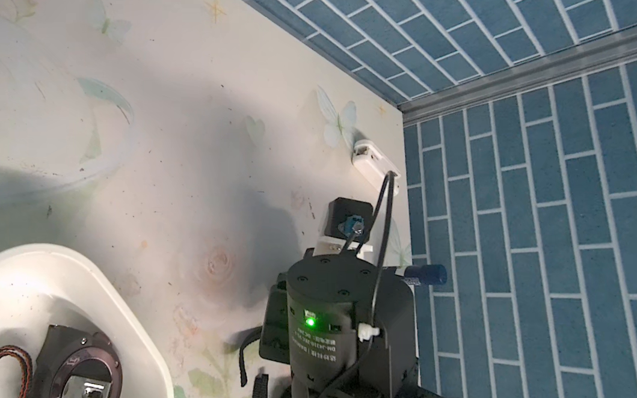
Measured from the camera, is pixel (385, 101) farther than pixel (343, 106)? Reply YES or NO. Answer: YES
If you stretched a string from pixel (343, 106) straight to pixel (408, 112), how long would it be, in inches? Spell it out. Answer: nine inches
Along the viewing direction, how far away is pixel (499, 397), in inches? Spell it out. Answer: twenty-eight inches
